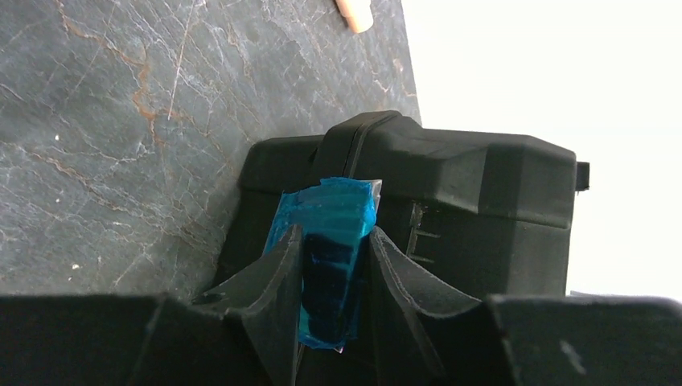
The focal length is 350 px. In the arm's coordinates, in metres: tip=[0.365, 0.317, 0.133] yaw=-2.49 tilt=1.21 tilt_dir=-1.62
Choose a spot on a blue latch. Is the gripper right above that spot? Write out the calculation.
Blue latch: at (334, 205)
Spot straight below the gripper: (167, 214)
Error right in the picture ≈ -0.004 m
Error up in the picture ≈ 0.013 m
Picture right, in the arm's axes = (cos(yaw), sin(yaw)) = (cos(-2.49), sin(-2.49)) = (-0.795, -0.606)
Picture up, in the arm's axes = (-sin(yaw), cos(yaw)) = (0.606, -0.795)
Move = error right × picture right + error up × picture up = -0.004 × (-0.795, -0.606) + 0.013 × (0.606, -0.795) = (0.011, -0.008) m
Goal = tip + move = (0.365, 0.317) + (0.011, -0.008) = (0.376, 0.309) m
Length of the move = √(0.011² + (-0.008)²) = 0.014 m
Lined up (within 0.02 m)? 0.014 < 0.02, so yes
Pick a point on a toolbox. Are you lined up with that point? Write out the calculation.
Toolbox: at (482, 185)
Spot straight below the gripper: (167, 214)
Error right in the picture ≈ 0.044 m
Error up in the picture ≈ 0.020 m
Picture right, in the arm's axes = (cos(yaw), sin(yaw)) = (cos(-2.49), sin(-2.49)) = (-0.795, -0.606)
Picture up, in the arm's axes = (-sin(yaw), cos(yaw)) = (0.606, -0.795)
Move = error right × picture right + error up × picture up = 0.044 × (-0.795, -0.606) + 0.020 × (0.606, -0.795) = (-0.023, -0.043) m
Goal = tip + move = (0.365, 0.317) + (-0.023, -0.043) = (0.342, 0.274) m
Length of the move = √((-0.023)² + (-0.043)²) = 0.049 m
Lined up (within 0.02 m)? 0.049 ≥ 0.02, so no
